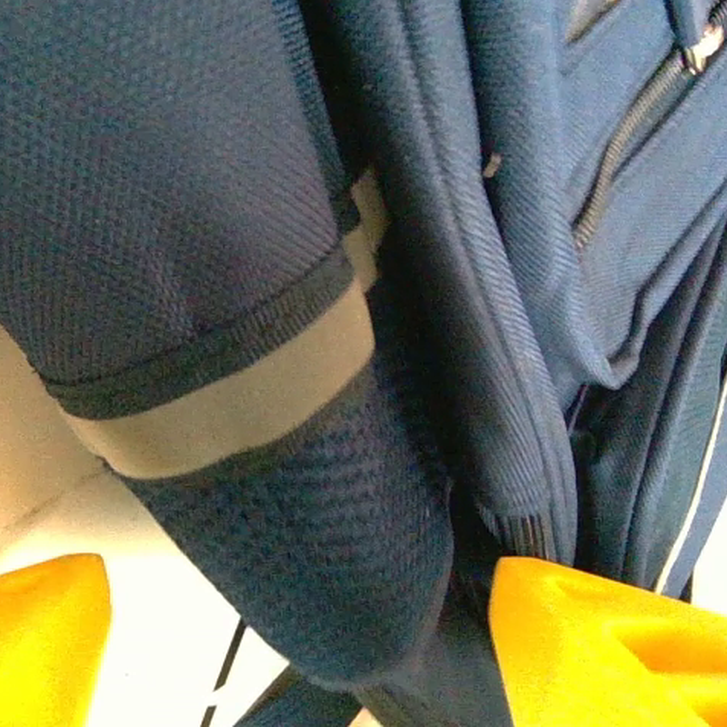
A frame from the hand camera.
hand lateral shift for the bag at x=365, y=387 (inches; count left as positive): -0.3
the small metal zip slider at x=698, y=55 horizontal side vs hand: right
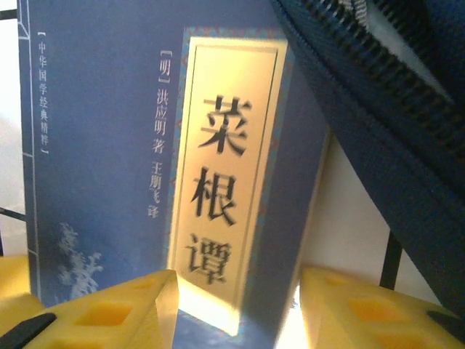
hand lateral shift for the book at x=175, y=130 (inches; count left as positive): 0.8
